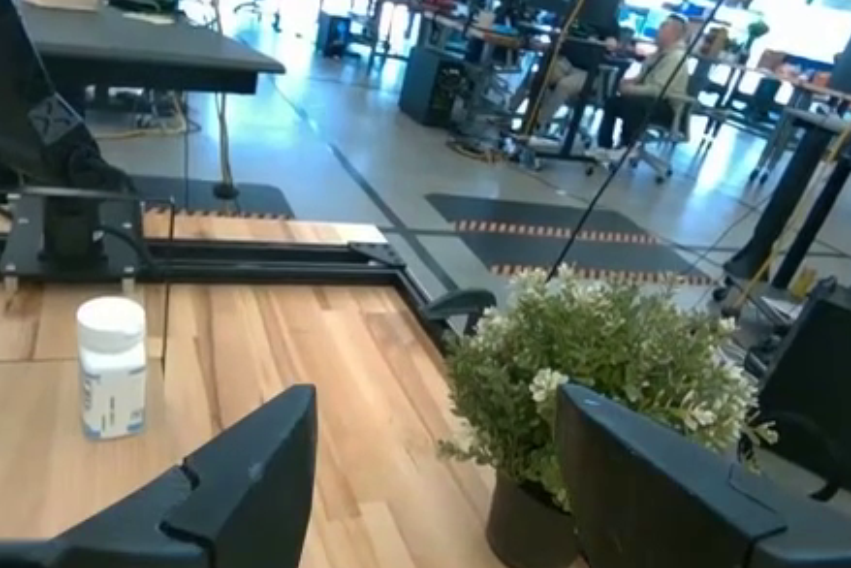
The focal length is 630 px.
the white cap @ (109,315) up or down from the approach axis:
down
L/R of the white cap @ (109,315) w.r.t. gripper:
left
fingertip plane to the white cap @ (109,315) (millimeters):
270
